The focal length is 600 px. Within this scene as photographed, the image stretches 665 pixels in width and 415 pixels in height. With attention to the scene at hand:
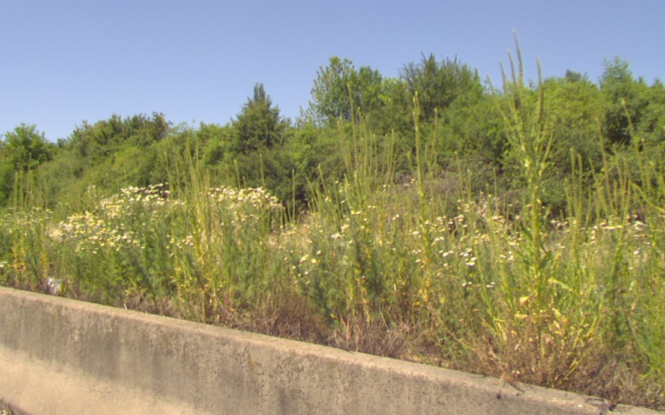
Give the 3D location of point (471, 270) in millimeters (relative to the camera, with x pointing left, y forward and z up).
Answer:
(-754, 3331, -331)

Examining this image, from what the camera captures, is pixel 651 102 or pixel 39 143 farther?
pixel 39 143

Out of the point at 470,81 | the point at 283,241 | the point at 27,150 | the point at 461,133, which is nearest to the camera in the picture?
the point at 283,241

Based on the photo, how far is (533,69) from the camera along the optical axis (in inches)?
98.6

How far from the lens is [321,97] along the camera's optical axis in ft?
161

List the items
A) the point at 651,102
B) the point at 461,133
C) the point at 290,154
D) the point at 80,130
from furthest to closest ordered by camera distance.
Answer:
the point at 80,130 > the point at 290,154 > the point at 461,133 > the point at 651,102

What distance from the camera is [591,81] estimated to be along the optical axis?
28.9 m

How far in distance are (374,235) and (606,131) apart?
23844mm

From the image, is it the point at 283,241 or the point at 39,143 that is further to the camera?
the point at 39,143

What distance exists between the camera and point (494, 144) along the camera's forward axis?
2756cm

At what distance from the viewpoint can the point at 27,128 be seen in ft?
212

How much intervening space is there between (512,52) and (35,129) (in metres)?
71.2

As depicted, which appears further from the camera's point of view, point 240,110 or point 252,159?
point 240,110

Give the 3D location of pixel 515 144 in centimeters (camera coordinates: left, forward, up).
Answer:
(-798, 2689, 271)

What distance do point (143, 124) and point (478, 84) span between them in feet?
101

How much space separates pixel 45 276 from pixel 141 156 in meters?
43.2

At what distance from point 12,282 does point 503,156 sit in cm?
2489

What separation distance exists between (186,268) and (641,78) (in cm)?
3193

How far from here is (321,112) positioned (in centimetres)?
4703

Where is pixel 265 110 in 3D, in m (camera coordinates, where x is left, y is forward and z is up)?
(4.58, 40.35, 6.41)

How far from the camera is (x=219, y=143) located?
43792 mm

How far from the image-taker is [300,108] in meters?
51.2

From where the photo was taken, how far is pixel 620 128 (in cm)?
2500
